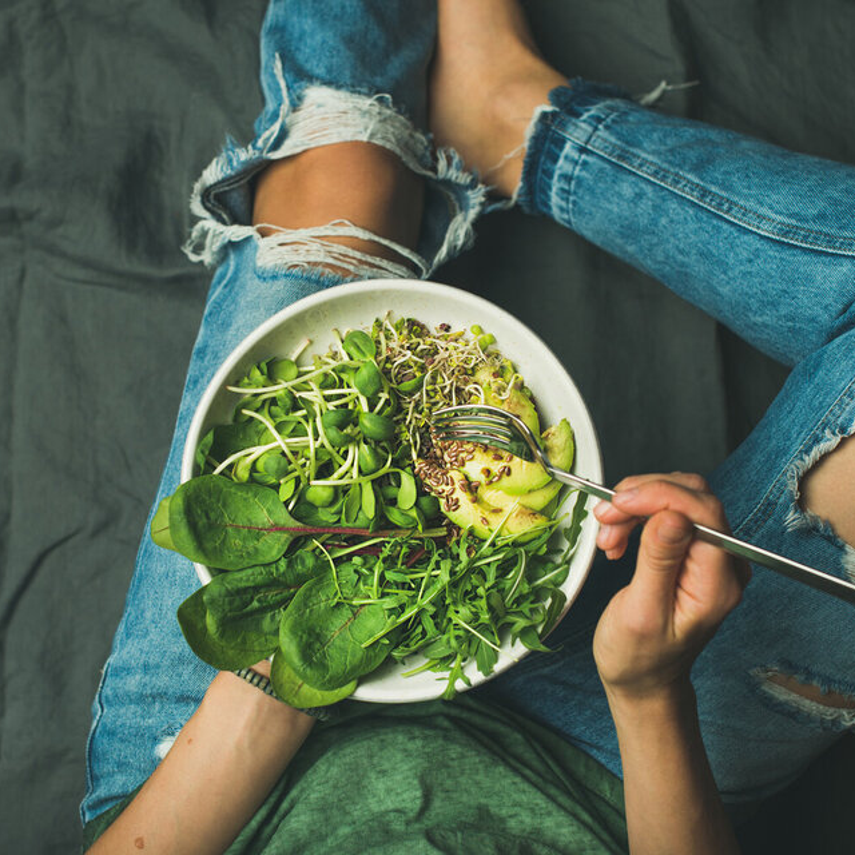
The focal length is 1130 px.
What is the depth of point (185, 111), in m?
0.885
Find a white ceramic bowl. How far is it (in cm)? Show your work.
Location: (426, 311)
Edges: (322, 291), (571, 600)
Size in the image = √((571 - 322)² + (600 - 291)²) = 397 px
Actual size ≈ 21.6 cm
Depth = focal length · actual size / size in the image = 1130 · 21.6 / 397 = 61.5 cm
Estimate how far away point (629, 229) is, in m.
0.775
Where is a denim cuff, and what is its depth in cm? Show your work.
Location: (563, 143)
Edges: (527, 213), (595, 83)
Size in the image = √((595 - 527)² + (213 - 83)²) = 147 px
Actual size ≈ 10.5 cm
Depth = focal length · actual size / size in the image = 1130 · 10.5 / 147 = 80.7 cm
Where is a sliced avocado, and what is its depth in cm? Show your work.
Location: (486, 515)
Edges: (440, 498), (541, 528)
Size in the image = √((541 - 440)² + (528 - 498)²) = 105 px
Actual size ≈ 5.5 cm
Depth = focal length · actual size / size in the image = 1130 · 5.5 / 105 = 59.2 cm
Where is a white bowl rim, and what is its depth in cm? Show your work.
Location: (428, 291)
Edges: (267, 319), (588, 572)
Size in the image = √((588 - 267)² + (572 - 319)²) = 409 px
Actual size ≈ 21.8 cm
Depth = focal length · actual size / size in the image = 1130 · 21.8 / 409 = 60.2 cm
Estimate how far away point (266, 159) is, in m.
0.774
